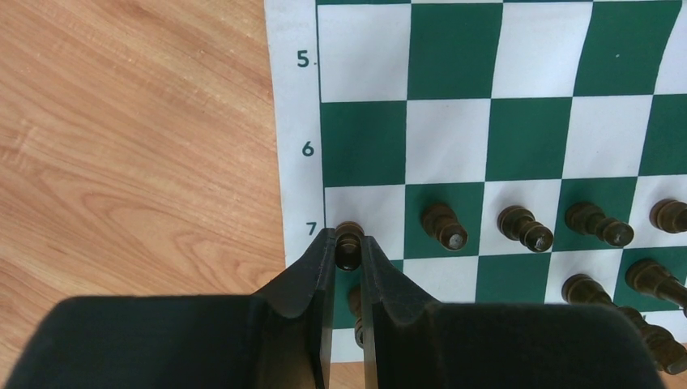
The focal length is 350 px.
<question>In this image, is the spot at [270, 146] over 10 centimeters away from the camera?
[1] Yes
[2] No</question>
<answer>1</answer>
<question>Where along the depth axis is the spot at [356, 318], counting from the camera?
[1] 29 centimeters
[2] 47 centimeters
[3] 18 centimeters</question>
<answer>3</answer>
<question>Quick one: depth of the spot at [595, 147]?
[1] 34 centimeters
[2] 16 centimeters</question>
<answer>2</answer>
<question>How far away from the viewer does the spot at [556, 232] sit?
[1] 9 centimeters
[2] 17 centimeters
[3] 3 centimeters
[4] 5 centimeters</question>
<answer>2</answer>
